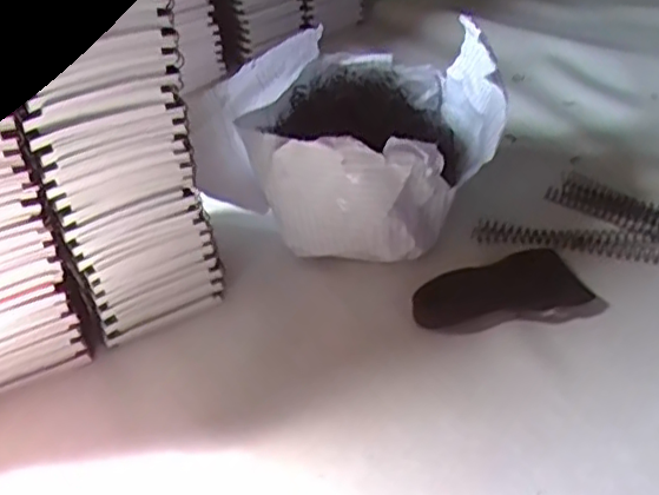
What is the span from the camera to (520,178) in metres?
0.612

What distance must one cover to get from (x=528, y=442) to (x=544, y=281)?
12.9cm

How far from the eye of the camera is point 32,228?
1.431 feet

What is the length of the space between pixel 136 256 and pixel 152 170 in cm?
6.4

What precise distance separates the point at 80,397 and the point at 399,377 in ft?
0.703

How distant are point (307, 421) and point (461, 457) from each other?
9.7 cm

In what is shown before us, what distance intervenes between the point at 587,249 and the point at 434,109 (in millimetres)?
186

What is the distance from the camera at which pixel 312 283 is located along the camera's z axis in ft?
1.793

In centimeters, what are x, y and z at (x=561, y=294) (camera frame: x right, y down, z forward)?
(16.1, 3.2, 49.8)

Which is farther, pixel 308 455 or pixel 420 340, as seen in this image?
pixel 420 340

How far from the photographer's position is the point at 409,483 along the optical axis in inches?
15.72

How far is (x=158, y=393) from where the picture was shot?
19.17 inches

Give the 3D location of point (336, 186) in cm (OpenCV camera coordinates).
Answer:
(0.5, -4.4, 51.5)

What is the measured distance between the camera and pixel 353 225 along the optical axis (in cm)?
53.1

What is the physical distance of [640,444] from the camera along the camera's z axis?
1.322 ft

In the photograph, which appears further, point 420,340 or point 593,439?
point 420,340

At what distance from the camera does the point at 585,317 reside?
48.3 centimetres

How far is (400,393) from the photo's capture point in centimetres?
45.8

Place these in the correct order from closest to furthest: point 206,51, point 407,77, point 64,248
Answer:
point 64,248 → point 407,77 → point 206,51

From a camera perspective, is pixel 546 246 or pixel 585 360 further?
pixel 546 246

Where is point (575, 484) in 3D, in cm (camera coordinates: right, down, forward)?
(13.5, 13.0, 39.3)

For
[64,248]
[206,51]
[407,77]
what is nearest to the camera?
[64,248]
